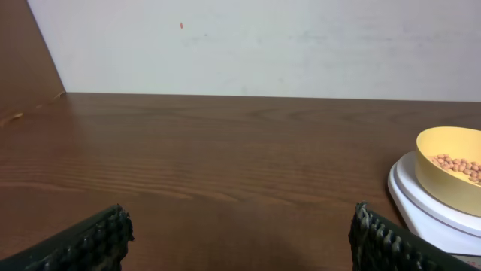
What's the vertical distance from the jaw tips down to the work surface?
About 16.3 cm
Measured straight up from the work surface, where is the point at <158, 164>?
About 0.0 cm
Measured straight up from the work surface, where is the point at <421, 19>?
About 17.6 cm
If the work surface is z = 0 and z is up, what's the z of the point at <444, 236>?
About 2.4 cm
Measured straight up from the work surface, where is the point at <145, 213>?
About 0.0 cm
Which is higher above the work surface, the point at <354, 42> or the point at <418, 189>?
The point at <354, 42>
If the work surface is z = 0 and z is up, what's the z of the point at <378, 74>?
About 6.1 cm
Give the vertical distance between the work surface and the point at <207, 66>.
About 7.2 cm
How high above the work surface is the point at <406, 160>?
About 3.7 cm
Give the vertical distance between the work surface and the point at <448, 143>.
About 6.7 cm
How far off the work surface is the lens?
About 24.2 cm
